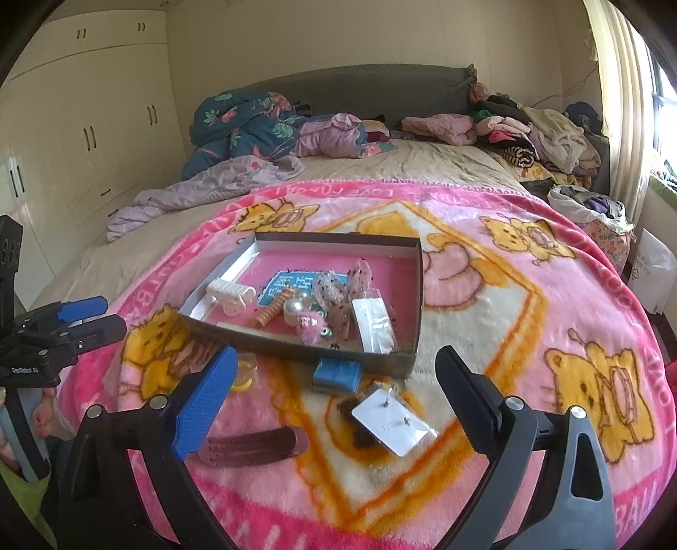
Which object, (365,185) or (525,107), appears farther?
(525,107)

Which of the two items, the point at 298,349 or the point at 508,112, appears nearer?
the point at 298,349

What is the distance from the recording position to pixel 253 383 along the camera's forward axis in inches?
9.92

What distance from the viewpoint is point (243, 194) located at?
0.85m

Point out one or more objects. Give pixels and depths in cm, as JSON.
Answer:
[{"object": "white earring card", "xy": [391, 423], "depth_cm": 19.7}]

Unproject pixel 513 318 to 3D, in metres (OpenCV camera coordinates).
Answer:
(0.231, 0.053, 0.277)

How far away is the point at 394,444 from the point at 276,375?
0.472 feet

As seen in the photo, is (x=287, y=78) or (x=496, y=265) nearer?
(x=496, y=265)

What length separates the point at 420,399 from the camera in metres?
0.22

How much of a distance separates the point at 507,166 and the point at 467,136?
35.1cm

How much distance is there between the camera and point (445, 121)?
51.01 inches

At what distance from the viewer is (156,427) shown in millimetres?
54

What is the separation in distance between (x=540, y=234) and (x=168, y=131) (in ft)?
10.27

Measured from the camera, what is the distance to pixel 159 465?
41 mm

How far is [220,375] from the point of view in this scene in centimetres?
9.3

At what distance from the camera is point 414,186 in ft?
2.28

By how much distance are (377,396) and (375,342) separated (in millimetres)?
61

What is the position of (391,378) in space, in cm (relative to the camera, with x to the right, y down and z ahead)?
(5.7, 10.3, 24.8)
